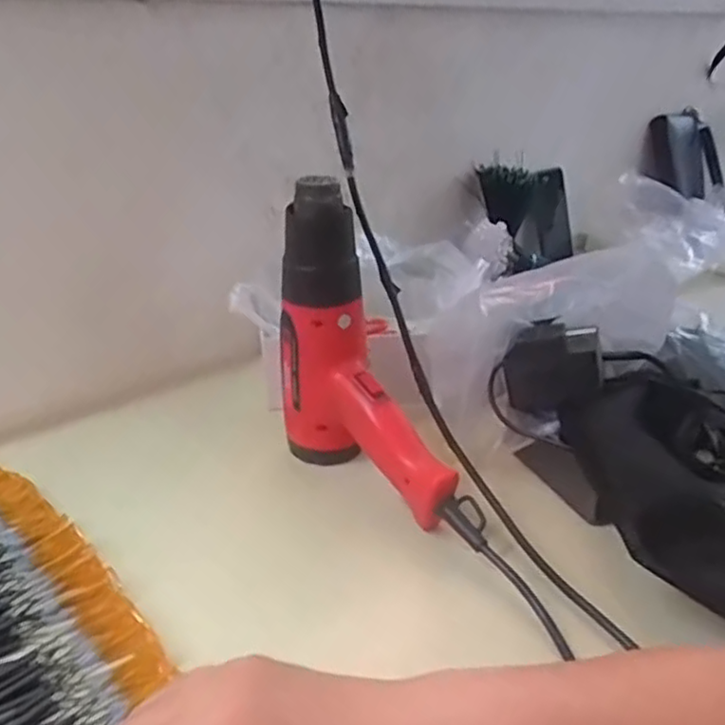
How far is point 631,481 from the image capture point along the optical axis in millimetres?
490

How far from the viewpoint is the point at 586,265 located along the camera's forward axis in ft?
1.935

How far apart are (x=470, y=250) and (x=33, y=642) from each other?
0.626m

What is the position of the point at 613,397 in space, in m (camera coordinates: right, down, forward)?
(0.203, 0.028, 0.565)

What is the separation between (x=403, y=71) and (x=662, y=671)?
0.727 meters

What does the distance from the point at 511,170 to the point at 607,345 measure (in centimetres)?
44.3

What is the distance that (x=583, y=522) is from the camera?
0.546m

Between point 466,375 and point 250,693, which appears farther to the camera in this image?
point 466,375

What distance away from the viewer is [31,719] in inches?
15.18

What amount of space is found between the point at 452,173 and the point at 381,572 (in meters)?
0.612

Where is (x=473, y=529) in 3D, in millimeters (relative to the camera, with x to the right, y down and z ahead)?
(78, 119, 495)

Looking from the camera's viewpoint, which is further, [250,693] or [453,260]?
[453,260]

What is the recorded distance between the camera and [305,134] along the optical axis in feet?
2.511

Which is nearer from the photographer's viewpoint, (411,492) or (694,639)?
(694,639)

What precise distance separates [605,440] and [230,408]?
14.65 inches

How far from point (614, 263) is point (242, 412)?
1.236 feet

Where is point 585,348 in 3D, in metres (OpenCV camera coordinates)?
(0.183, -0.011, 0.576)

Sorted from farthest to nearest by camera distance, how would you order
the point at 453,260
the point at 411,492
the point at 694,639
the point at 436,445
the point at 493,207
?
the point at 493,207 > the point at 453,260 > the point at 436,445 > the point at 411,492 > the point at 694,639

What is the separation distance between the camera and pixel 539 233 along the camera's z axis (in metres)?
1.119

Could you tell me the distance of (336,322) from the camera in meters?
0.562

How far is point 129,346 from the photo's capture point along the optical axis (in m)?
0.734

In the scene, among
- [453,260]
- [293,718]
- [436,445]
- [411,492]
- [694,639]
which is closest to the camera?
[293,718]

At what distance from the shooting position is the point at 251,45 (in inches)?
27.06
